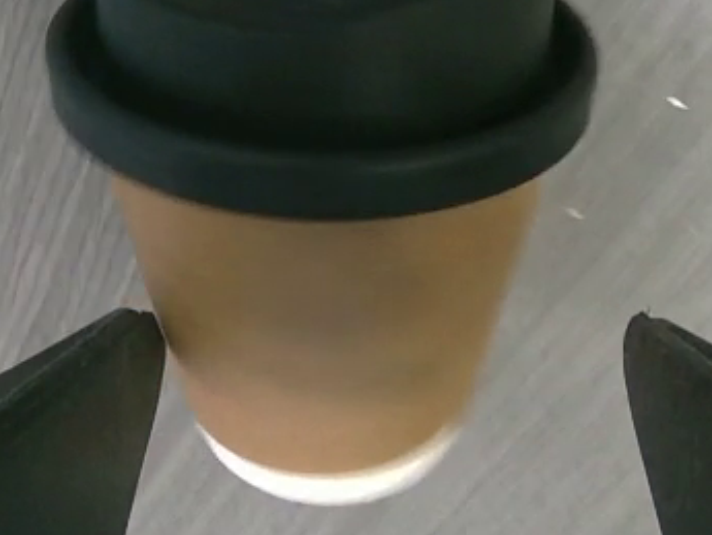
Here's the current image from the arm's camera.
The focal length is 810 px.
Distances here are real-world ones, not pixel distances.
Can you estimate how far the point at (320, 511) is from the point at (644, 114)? 6.1 inches.
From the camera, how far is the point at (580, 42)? 6.3 inches.
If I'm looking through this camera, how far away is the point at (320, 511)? 10.1 inches.
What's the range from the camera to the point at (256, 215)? 4.3 inches.
